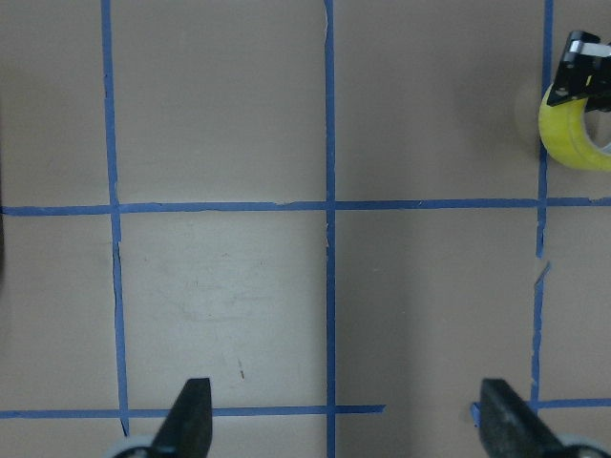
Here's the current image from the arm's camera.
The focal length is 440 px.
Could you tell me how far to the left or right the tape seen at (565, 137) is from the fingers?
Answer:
right 23.5 centimeters
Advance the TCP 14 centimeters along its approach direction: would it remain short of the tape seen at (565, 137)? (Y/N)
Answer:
Y
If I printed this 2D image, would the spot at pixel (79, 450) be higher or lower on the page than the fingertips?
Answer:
lower
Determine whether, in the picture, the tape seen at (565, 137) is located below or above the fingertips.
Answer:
above
